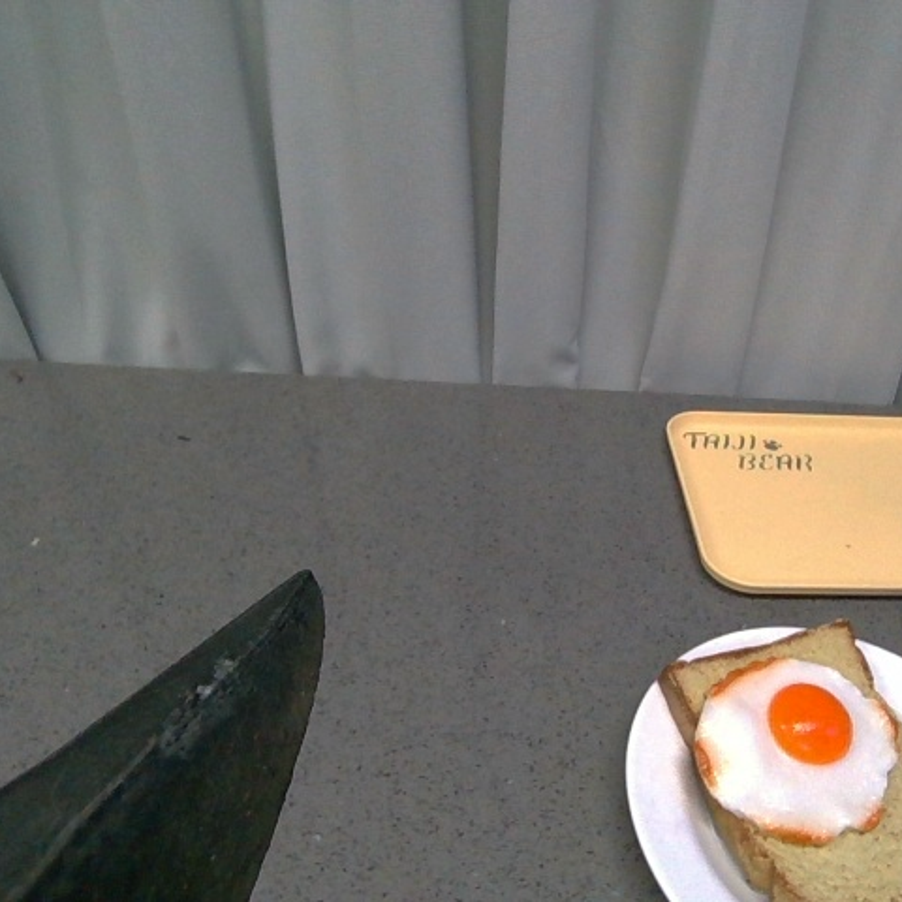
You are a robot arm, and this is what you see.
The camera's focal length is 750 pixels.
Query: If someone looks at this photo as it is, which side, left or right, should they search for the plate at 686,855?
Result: right
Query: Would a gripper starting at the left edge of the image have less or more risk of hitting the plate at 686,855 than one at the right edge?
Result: less
